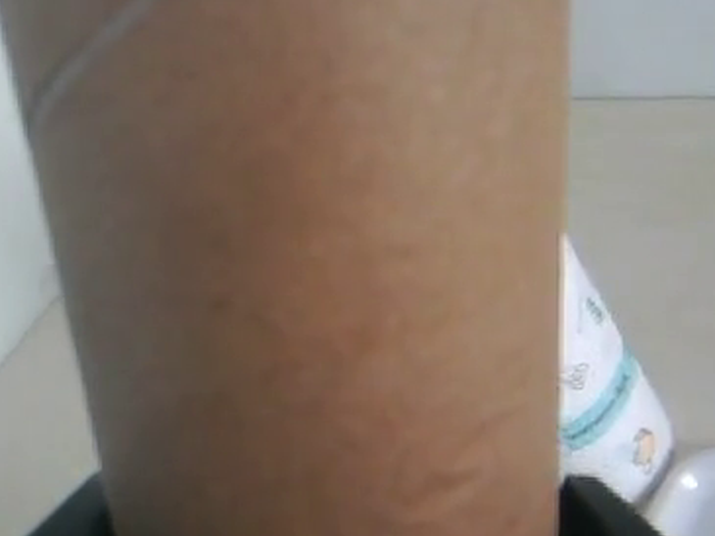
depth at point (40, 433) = 78.7 centimetres
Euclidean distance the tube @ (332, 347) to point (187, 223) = 1.5 centimetres
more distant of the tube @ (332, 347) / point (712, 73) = point (712, 73)
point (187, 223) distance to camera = 7.5 centimetres
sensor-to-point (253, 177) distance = 7.3 centimetres
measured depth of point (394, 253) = 7.7 centimetres
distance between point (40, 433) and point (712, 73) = 57.8 centimetres
